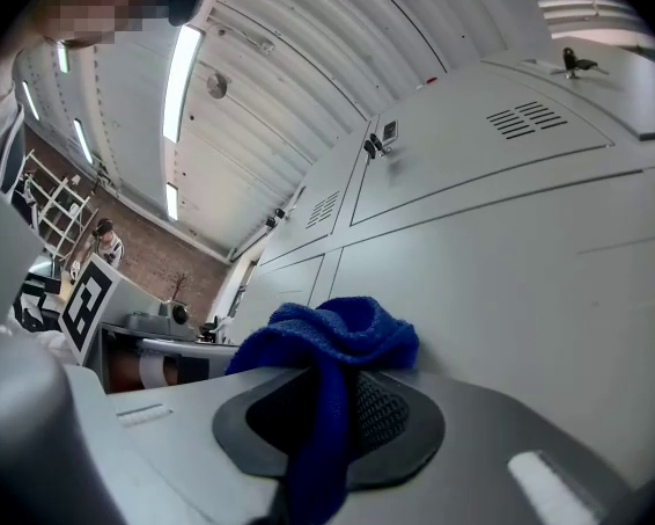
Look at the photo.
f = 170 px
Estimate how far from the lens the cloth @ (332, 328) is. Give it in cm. 9.2 cm.
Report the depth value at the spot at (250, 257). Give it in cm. 372.2 cm.
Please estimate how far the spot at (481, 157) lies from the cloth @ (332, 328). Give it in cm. 17.9 cm.
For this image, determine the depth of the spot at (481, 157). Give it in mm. 104 mm.
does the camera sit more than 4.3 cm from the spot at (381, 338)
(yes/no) Yes.
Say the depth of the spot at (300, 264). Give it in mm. 243 mm.
